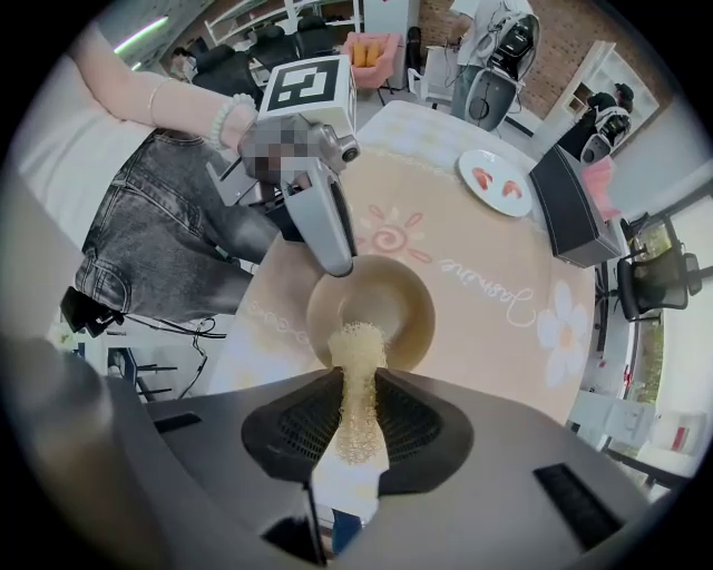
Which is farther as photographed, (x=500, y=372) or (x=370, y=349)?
(x=500, y=372)

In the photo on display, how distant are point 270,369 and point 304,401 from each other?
172mm

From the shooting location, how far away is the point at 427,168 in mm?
242

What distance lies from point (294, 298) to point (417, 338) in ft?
0.51

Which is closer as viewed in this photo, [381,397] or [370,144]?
[381,397]

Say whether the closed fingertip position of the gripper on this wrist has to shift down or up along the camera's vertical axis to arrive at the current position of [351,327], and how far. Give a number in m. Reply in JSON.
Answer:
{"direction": "up", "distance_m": 0.023}

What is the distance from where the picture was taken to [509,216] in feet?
0.71

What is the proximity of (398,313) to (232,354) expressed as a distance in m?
0.24

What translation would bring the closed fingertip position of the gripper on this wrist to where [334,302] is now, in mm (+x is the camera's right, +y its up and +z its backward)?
(-21, 36, -81)

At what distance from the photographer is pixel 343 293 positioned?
7.49 inches

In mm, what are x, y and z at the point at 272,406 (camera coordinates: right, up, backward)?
(-34, -47, -53)

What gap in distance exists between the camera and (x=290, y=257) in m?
0.22

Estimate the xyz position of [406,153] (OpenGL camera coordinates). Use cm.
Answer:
(8.5, 24.3, -25.2)

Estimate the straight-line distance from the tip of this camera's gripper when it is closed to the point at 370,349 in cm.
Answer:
1.9

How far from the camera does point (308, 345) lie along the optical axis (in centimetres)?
19.8

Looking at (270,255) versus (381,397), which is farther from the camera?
(270,255)

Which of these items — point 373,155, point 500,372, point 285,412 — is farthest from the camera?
point 373,155

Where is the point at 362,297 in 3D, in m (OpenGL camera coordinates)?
(0.004, -0.013, -0.194)

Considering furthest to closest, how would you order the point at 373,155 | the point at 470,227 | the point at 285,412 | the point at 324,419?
the point at 373,155, the point at 470,227, the point at 324,419, the point at 285,412

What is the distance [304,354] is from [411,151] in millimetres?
374

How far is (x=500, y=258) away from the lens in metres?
0.20

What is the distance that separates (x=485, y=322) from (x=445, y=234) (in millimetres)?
131

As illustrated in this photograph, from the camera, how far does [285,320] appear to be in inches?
8.10

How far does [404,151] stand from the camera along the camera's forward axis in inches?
9.94

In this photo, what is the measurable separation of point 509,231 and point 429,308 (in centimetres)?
21.6

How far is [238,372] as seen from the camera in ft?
0.64

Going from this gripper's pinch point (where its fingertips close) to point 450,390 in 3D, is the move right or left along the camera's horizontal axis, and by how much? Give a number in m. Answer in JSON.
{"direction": "right", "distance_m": 0.051}
